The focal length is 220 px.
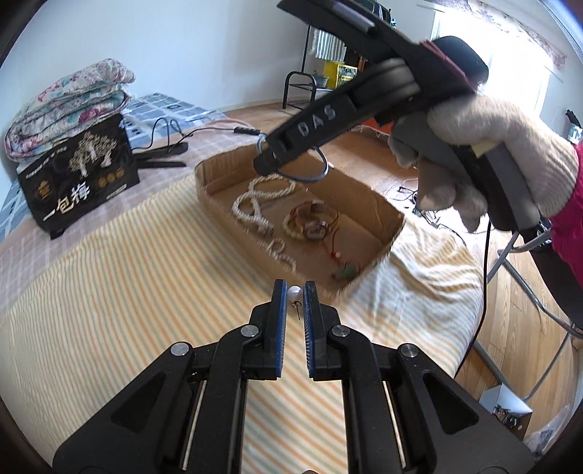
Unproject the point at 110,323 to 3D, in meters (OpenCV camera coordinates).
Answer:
(-0.205, 0.105, 0.175)

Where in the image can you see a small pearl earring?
(294, 292)

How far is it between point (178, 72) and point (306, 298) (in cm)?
176.6

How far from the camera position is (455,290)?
26.3 cm

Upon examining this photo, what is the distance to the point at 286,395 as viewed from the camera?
0.543ft

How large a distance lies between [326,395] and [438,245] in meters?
0.292

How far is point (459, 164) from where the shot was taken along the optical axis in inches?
4.11

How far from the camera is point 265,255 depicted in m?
0.211

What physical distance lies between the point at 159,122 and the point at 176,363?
84.7cm

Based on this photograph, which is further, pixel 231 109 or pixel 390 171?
pixel 231 109

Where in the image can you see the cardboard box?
[395, 226]

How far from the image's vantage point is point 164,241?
26.8cm

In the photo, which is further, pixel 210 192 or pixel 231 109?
pixel 231 109

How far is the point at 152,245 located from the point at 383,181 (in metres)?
1.131

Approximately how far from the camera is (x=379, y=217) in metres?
0.299

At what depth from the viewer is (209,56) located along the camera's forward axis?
1224 millimetres

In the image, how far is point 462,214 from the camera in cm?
11.9

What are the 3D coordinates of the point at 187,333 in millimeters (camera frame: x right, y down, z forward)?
(-106, 104, 193)

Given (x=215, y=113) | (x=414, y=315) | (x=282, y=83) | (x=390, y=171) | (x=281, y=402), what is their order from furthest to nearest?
(x=282, y=83)
(x=390, y=171)
(x=215, y=113)
(x=414, y=315)
(x=281, y=402)
